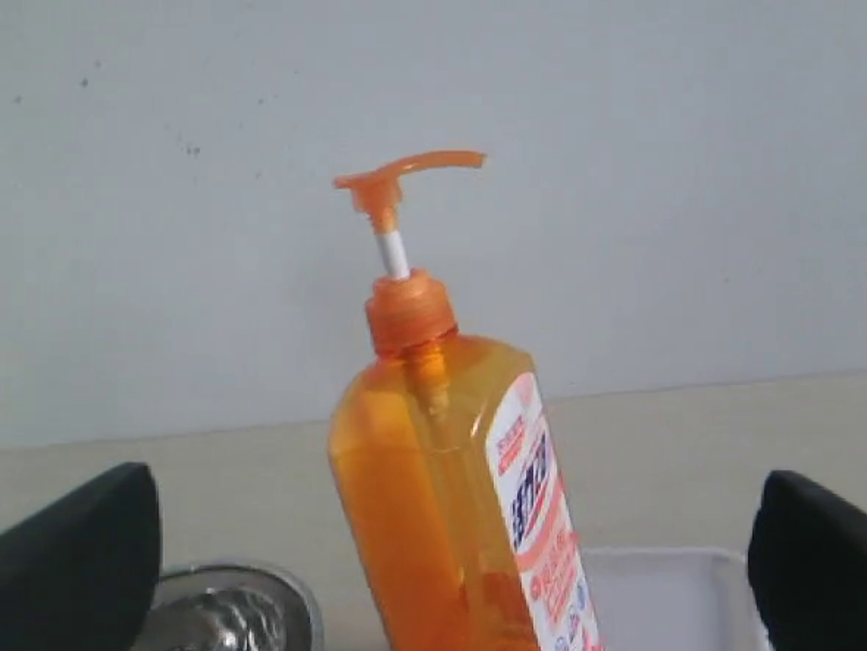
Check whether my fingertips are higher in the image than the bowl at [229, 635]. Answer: yep
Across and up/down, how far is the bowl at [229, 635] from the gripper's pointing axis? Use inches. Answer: left 5.4 inches, down 9.9 inches
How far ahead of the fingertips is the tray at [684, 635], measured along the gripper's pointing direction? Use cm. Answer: about 21.1 centimeters
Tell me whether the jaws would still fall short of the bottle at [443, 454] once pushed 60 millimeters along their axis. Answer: yep
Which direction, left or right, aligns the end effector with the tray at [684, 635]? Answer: right
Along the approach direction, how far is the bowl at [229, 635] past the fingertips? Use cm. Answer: about 23.9 centimeters
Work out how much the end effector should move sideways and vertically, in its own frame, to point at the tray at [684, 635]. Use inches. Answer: right 4.8 inches, down 9.0 inches
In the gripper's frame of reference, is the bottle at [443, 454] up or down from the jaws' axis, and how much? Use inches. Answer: down 2.8 inches
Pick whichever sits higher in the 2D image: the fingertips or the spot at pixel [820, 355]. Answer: the spot at pixel [820, 355]
